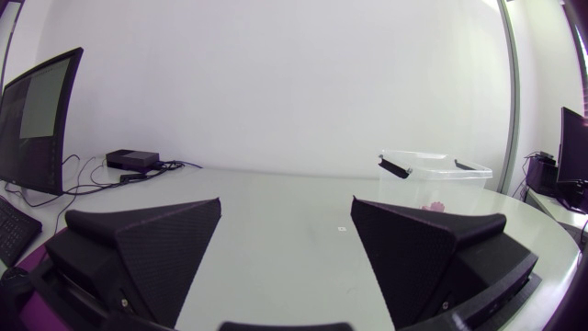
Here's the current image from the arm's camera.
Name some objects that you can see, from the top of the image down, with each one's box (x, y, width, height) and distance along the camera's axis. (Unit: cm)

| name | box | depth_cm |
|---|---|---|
| black power adapter box | [106, 149, 53, 24] | 64.7 |
| clear plastic storage box | [379, 150, 113, 64] | 29.6 |
| pink object | [422, 201, 23, 11] | 31.6 |

